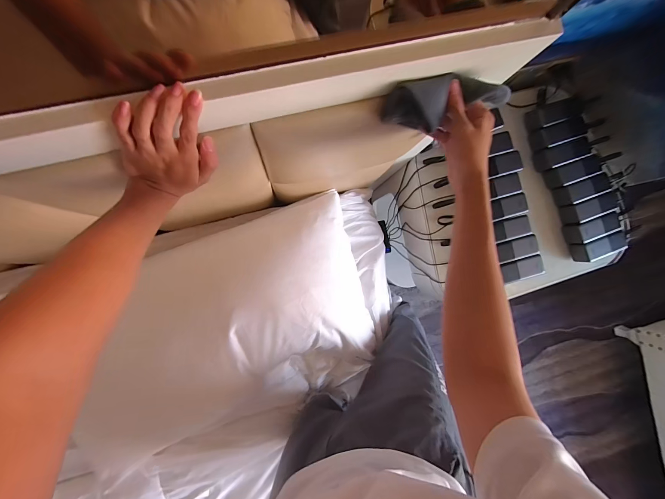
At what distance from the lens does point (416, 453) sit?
455 millimetres

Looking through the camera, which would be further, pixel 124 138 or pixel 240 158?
pixel 240 158

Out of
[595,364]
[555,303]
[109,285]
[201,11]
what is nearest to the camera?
[109,285]

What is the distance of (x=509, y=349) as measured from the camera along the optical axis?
319 mm

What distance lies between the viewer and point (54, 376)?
19.4cm

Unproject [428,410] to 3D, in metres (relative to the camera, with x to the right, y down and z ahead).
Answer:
(0.165, 0.276, 0.512)

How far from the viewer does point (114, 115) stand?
0.920ft

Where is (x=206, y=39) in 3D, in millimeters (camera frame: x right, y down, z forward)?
(-237, -392, 558)

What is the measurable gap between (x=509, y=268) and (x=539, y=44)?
533mm

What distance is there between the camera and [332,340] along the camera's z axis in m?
0.639

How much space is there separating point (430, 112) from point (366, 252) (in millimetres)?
453

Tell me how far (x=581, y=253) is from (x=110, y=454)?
1.208m

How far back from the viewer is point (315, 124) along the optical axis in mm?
405

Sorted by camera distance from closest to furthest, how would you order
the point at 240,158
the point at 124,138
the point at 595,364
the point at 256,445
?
the point at 124,138 < the point at 240,158 < the point at 256,445 < the point at 595,364

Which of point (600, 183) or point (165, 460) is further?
point (600, 183)

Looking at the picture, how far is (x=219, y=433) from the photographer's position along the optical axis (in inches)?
27.73

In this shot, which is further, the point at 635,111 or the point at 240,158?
the point at 635,111

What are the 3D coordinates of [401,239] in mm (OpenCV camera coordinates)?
(224, -30, 964)

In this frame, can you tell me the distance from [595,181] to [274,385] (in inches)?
38.57

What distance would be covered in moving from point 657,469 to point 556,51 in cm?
165.0

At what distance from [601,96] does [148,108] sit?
1.056 metres

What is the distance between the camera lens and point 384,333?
0.800 meters

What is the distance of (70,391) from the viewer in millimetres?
201
